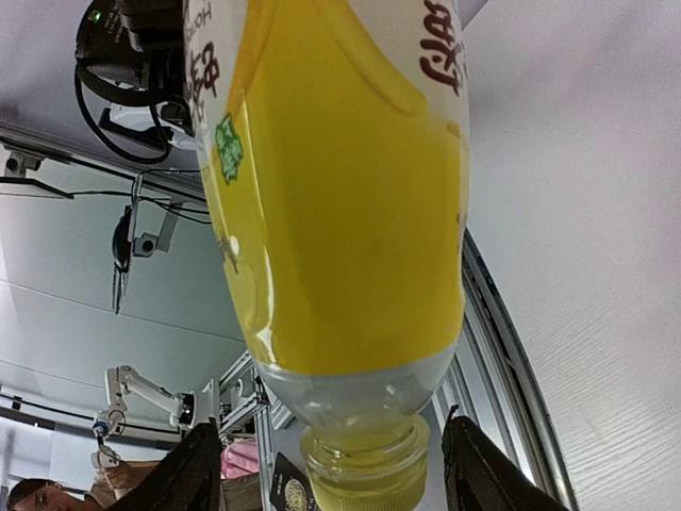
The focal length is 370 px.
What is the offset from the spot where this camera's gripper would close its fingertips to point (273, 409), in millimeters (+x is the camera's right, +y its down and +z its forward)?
(-108, 230, 536)

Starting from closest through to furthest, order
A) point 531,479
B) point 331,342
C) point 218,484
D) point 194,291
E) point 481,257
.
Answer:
point 331,342
point 218,484
point 531,479
point 481,257
point 194,291

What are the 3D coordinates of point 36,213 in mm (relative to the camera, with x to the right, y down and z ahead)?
(-1114, -161, 1058)

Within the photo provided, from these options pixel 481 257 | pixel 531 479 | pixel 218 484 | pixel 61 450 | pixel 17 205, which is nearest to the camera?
pixel 218 484

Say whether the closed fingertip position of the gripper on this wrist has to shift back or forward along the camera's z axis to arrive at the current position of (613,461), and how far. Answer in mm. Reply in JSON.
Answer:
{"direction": "forward", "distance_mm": 109}

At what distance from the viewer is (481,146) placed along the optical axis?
0.425 metres

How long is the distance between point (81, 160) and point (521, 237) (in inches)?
28.38

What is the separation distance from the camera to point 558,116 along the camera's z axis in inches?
13.04

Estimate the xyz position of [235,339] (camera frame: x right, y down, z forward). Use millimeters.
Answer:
(-526, 447, 1898)

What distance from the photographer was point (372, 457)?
0.225ft

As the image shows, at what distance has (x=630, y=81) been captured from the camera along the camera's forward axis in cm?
25.5

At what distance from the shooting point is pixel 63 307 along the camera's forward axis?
4.851 ft

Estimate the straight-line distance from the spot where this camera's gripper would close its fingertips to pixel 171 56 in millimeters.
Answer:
203

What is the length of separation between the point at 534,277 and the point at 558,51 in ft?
0.915

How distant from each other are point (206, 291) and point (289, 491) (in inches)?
45.97

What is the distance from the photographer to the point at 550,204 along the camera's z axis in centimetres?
32.4

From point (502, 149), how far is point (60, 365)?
8.635ft

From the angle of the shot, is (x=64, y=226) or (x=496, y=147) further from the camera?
(x=64, y=226)

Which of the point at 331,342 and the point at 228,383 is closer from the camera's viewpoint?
the point at 331,342

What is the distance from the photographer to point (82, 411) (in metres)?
2.442

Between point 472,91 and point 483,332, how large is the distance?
1.092 ft

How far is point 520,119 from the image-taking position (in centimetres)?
37.6

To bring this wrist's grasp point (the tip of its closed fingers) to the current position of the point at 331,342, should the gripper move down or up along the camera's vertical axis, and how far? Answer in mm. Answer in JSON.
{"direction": "up", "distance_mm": 38}

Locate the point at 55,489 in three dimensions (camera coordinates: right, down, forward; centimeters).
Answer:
(-61.0, 51.2, 52.8)

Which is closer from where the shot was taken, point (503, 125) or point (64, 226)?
point (503, 125)

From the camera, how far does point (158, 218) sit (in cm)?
72.8

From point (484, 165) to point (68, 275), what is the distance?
1.654 metres
